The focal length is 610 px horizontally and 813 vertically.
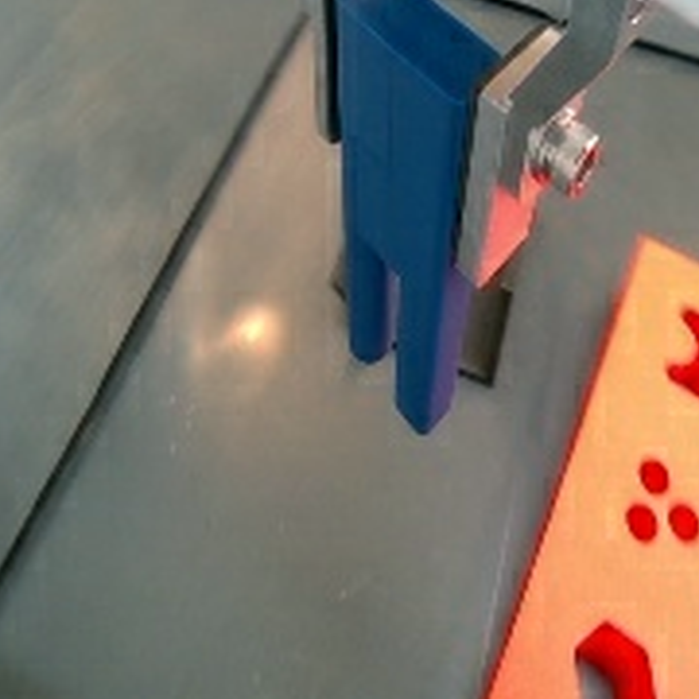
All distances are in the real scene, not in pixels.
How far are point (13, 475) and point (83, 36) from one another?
21.1cm

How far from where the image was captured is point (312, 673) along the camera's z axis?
314mm

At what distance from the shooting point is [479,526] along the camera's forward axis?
1.116 ft

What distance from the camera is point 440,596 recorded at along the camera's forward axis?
326mm

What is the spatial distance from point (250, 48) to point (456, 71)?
15.94 inches

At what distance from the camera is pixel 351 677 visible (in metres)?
0.31

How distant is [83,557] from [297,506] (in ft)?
0.39

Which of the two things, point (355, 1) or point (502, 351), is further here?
point (502, 351)

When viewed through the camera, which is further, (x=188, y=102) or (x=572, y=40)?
(x=188, y=102)

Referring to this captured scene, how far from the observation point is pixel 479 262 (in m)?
0.12

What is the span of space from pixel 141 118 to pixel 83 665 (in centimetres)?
25.5

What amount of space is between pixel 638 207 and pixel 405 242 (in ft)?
1.15

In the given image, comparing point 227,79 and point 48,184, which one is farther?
point 227,79

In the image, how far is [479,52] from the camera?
0.375 ft

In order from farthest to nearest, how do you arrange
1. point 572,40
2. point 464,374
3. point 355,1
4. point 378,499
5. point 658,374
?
point 464,374 > point 378,499 > point 658,374 > point 355,1 > point 572,40

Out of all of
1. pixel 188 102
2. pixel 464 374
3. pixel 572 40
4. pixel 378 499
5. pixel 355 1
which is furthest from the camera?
pixel 188 102

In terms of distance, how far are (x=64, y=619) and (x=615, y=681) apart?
0.27 m

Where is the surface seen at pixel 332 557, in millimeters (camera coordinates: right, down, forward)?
(-9, 84, 338)

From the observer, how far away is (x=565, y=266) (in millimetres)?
408

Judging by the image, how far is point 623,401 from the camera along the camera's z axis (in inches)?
12.18

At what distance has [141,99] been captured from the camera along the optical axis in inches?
16.30

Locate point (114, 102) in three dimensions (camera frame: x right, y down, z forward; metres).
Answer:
(-0.156, -0.123, 0.402)

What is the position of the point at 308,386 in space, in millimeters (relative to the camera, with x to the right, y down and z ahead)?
(-25, 17, 381)
